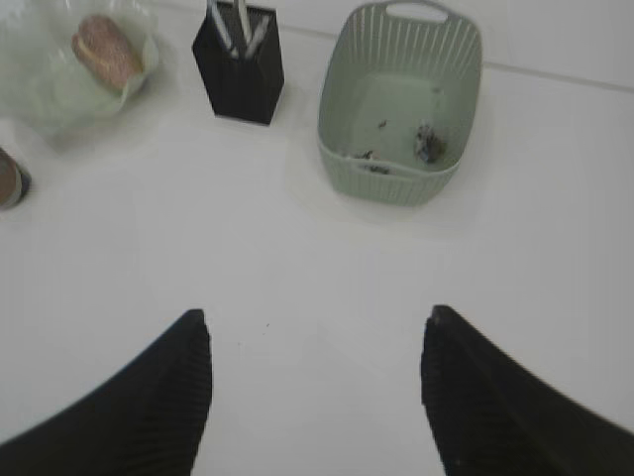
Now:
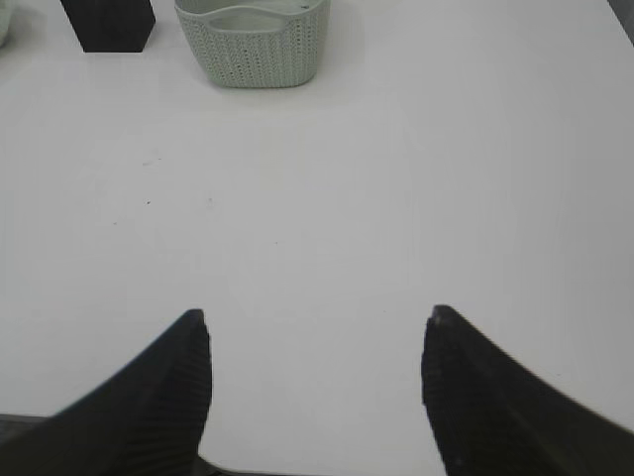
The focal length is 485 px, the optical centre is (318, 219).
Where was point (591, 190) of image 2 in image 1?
out of view
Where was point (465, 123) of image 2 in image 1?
[572, 292]
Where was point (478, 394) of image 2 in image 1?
on the gripper
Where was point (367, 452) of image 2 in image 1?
out of view
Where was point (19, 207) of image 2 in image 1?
[157, 300]
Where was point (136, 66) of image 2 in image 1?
[263, 142]
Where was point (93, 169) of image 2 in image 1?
[220, 268]
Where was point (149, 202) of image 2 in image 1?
[266, 320]
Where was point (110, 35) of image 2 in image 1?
[243, 108]
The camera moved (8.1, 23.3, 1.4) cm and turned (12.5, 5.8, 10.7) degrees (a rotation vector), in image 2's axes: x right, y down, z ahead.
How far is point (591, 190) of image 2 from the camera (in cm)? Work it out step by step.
Same point in image 1: out of view, so can't triangulate
Estimated depth ≈ 42.5 cm
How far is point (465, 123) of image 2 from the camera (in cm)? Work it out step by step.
Same point in image 1: (572, 292)
Lens distortion: small
Corrected for the turn = (572, 292) rotated by (-12.5, -5.8, -10.7) degrees = (541, 353)
Parallax in y = 353 - 123 = 230 px
Pixels from centre = 353 - 219 = 134 px
Depth = (focal length · move down - pixels from centre · move ahead) / parallax = (485 · 23.3 - 134 · 1.4) / 230 = (11300.5 - 187.6) / 230 = 11112.9 / 230 = 48.3 cm
